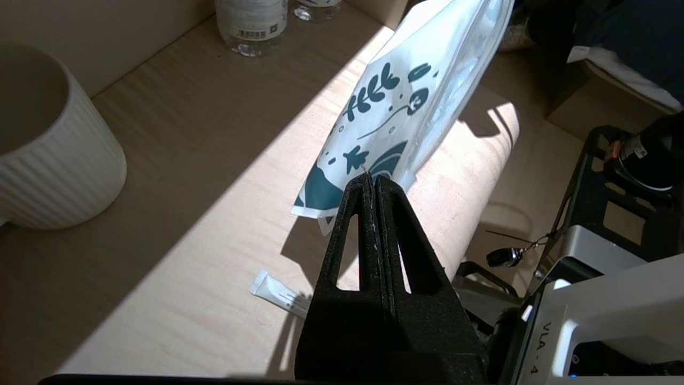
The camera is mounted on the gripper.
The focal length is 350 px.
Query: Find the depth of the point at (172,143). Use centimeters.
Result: about 30.1 cm
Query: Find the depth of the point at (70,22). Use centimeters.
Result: about 24.9 cm
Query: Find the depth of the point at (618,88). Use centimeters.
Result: about 128.2 cm
